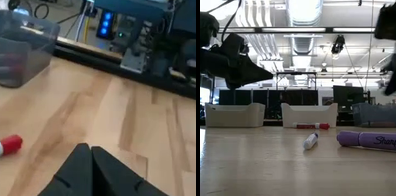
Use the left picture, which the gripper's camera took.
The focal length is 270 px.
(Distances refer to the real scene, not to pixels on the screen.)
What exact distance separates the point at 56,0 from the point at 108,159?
5163 millimetres

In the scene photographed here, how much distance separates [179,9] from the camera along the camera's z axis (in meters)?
0.538

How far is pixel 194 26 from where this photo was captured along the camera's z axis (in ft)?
1.791

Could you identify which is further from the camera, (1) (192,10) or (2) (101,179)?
(1) (192,10)

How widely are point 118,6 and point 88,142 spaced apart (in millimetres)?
662

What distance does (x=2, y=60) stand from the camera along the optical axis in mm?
405

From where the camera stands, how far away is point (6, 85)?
0.424 metres

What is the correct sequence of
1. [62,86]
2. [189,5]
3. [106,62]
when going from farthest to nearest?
[106,62] > [189,5] > [62,86]

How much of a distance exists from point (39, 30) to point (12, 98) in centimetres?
22.7

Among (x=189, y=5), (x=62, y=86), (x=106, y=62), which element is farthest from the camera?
(x=106, y=62)

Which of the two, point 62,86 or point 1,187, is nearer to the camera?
point 1,187

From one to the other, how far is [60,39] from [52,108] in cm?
34.1

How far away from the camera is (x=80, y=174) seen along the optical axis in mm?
76

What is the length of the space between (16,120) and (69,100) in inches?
4.59

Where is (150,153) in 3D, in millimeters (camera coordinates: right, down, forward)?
(69, 76, 367)

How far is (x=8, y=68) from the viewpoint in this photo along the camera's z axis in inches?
16.22

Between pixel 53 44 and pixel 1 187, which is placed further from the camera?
pixel 53 44

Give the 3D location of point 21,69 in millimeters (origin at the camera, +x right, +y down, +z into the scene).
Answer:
(-124, -45, 419)

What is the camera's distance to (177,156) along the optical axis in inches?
15.03

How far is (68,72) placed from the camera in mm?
554

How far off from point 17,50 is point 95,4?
1.967 feet

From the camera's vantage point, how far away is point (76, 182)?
7.1 centimetres

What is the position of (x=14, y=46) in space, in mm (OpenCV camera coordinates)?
(-127, -78, 396)
